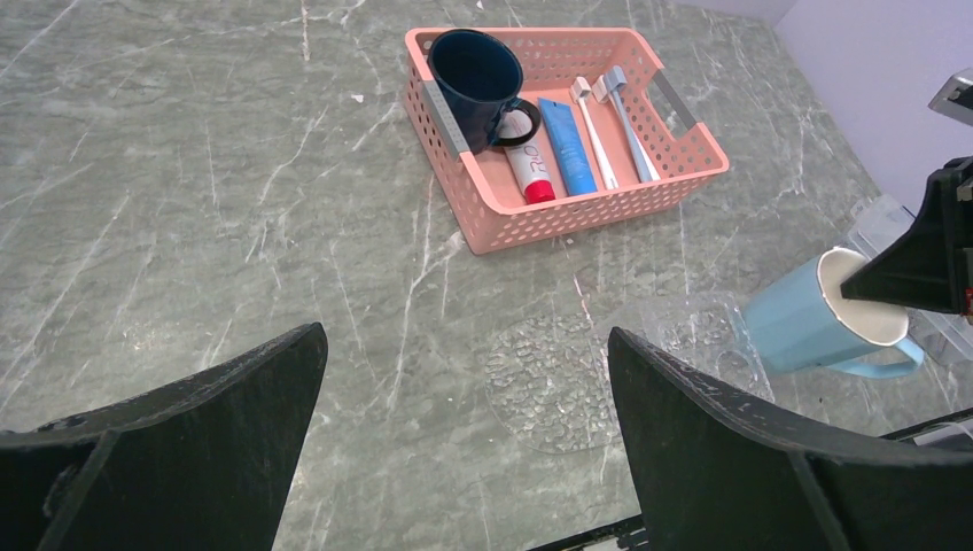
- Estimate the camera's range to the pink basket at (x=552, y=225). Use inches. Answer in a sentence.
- The camera is separated from the pink basket at (x=552, y=225) by 18.1 inches.
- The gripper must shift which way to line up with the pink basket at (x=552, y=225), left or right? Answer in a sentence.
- Compared with the jaws, the pink basket at (x=552, y=225) is off to the right.
